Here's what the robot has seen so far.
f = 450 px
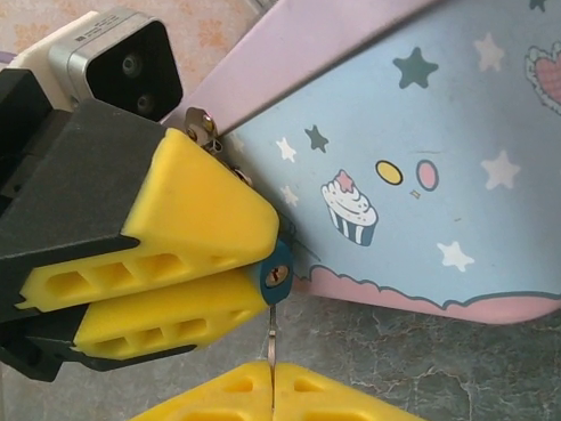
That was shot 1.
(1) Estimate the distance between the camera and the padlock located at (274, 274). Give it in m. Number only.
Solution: 0.124
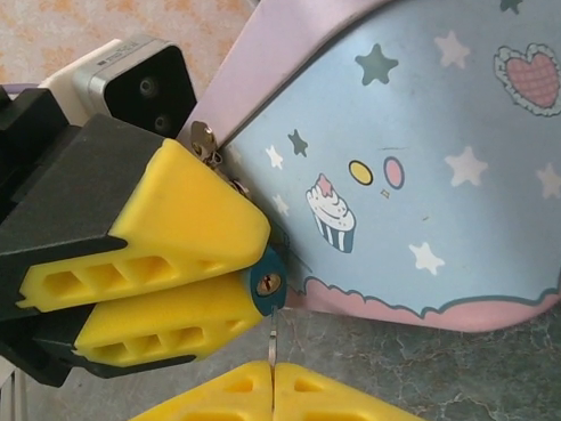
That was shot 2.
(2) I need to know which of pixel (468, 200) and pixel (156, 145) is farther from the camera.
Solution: pixel (156, 145)
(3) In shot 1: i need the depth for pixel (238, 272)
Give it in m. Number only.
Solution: 0.124
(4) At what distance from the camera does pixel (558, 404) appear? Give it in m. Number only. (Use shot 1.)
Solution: 0.140
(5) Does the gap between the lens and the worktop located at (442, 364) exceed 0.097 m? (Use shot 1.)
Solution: Yes
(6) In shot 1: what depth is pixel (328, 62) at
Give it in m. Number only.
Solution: 0.084
